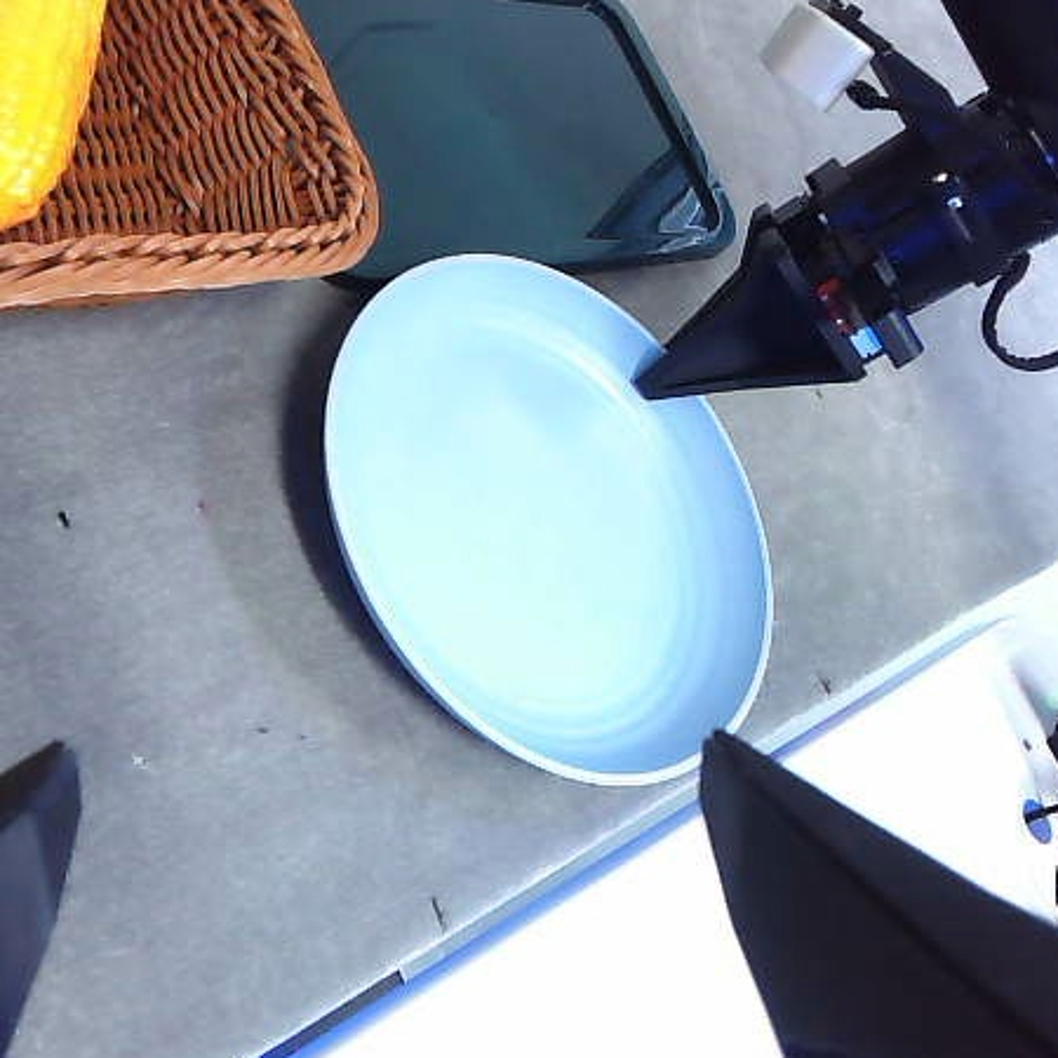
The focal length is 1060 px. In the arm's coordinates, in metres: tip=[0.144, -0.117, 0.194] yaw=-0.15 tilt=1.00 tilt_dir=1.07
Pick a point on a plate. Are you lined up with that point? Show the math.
Plate: at (541, 532)
Going straight down, the gripper lands at: (47, 979)
Gap right in the image: about 0.156 m
Gap up in the image: about 0.164 m
Image right, in the arm's axes = (cos(yaw), sin(yaw)) = (cos(-0.15), sin(-0.15)) = (0.989, -0.149)
Image up, in the arm's axes = (-sin(yaw), cos(yaw)) = (0.149, 0.989)
Move = gap right * image right + gap up * image up = 0.156 * (0.989, -0.149) + 0.164 * (0.149, 0.989) = (0.179, 0.139) m
Goal = tip + move = (0.144, -0.117) + (0.179, 0.139) = (0.323, 0.022) m
Distance to move = sqrt(0.179^2 + 0.139^2) = 0.227 m
Lined up (within 0.02 m)? 0.227 >= 0.02, so no
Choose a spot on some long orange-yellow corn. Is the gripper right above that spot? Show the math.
Long orange-yellow corn: at (15, 62)
Going straight down, the gripper lands at: (47, 979)
Gap right in the image: about -0.060 m
Gap up in the image: about 0.218 m
Image right, in the arm's axes = (cos(yaw), sin(yaw)) = (cos(-0.15), sin(-0.15)) = (0.989, -0.149)
Image up, in the arm's axes = (-sin(yaw), cos(yaw)) = (0.149, 0.989)
Move = gap right * image right + gap up * image up = -0.060 * (0.989, -0.149) + 0.218 * (0.149, 0.989) = (-0.027, 0.225) m
Goal = tip + move = (0.144, -0.117) + (-0.027, 0.225) = (0.117, 0.108) m
Distance to move = sqrt((-0.027)^2 + 0.225^2) = 0.227 m
Lined up (within 0.02 m)? 0.227 >= 0.02, so no
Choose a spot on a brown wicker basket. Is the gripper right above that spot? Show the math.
Brown wicker basket: at (215, 179)
Going straight down, the gripper lands at: (47, 979)
Gap right in the image: about 0.007 m
Gap up in the image: about 0.243 m
Image right, in the arm's axes = (cos(yaw), sin(yaw)) = (cos(-0.15), sin(-0.15)) = (0.989, -0.149)
Image up, in the arm's axes = (-sin(yaw), cos(yaw)) = (0.149, 0.989)
Move = gap right * image right + gap up * image up = 0.007 * (0.989, -0.149) + 0.243 * (0.149, 0.989) = (0.043, 0.239) m
Goal = tip + move = (0.144, -0.117) + (0.043, 0.239) = (0.187, 0.122) m
Distance to move = sqrt(0.043^2 + 0.239^2) = 0.243 m
Lined up (within 0.02 m)? 0.243 >= 0.02, so no
